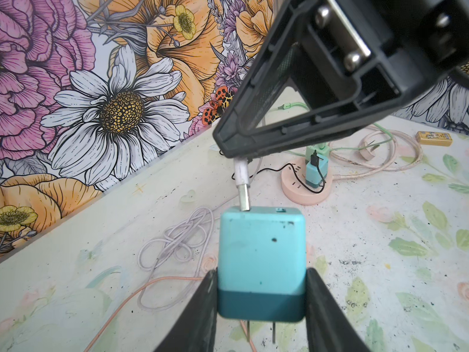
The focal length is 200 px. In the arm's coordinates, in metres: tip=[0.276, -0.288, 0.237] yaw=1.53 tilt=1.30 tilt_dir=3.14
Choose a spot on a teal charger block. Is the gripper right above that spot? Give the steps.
Teal charger block: at (261, 254)
Where the gripper would land: (260, 283)
Offset right in the image ≈ 0.003 m
Offset up in the image ≈ 0.005 m
Image right, in the arm's axes = (cos(yaw), sin(yaw)) = (cos(1.53), sin(1.53)) = (0.041, 0.999)
Image up, in the arm's axes = (-sin(yaw), cos(yaw)) = (-0.999, 0.041)
Move = offset right × image right + offset up × image up = 0.003 × (0.041, 0.999) + 0.005 × (-0.999, 0.041) = (-0.005, 0.003) m
Goal = tip + move = (0.276, -0.288) + (-0.005, 0.003) = (0.271, -0.285) m
Distance to move = √((-0.005)² + 0.003²) = 0.006 m
Lined up (within 0.02 m)? 0.006 < 0.02, so yes
